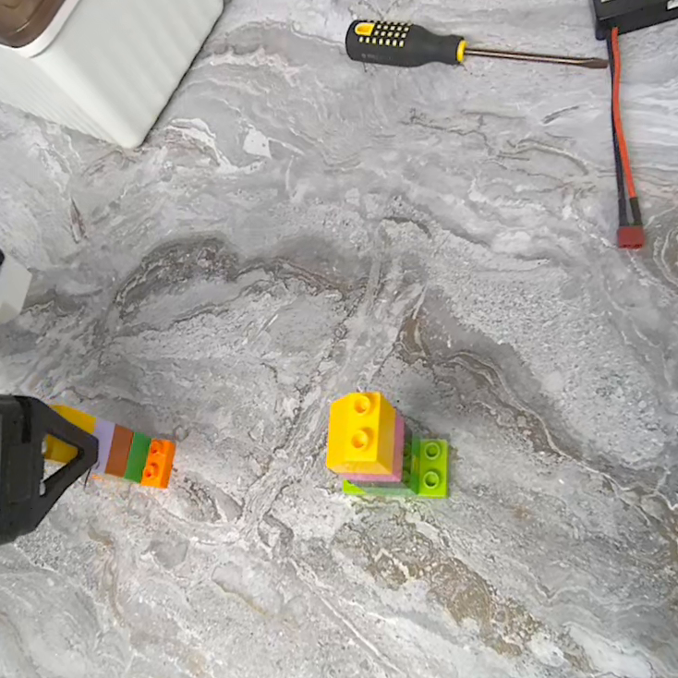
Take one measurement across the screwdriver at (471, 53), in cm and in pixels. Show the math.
Physical size ≈ 18.9 cm
Opposite edges: (345, 38), (601, 69)
Apparent size = √((601 - 345)² + (69 - 38)²) = 258 px
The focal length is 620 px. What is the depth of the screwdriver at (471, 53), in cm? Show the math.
Distance from the camera = focal length · physical size / apparent size = 620 · 18.9 / 258 = 45.4 cm
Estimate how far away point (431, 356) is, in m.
0.401
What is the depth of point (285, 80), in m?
0.540
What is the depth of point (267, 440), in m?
0.426
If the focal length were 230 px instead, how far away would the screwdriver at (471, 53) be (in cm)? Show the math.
Distance from the camera = focal length · physical size / apparent size = 230 · 18.9 / 258 = 16.8 cm
